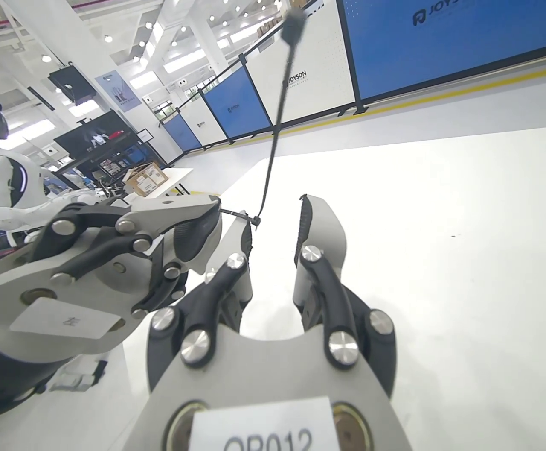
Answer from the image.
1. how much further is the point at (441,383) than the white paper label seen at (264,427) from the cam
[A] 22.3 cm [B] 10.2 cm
B
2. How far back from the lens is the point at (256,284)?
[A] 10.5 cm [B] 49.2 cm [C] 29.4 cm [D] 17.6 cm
C
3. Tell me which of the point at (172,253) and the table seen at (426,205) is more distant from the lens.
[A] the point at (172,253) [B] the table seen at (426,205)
B
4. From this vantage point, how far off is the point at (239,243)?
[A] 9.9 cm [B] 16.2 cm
A
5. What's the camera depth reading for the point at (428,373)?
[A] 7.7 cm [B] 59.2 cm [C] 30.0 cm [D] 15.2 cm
D
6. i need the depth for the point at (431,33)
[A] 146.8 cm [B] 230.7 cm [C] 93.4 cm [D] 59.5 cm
A
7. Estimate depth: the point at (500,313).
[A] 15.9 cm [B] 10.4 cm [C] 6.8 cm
A
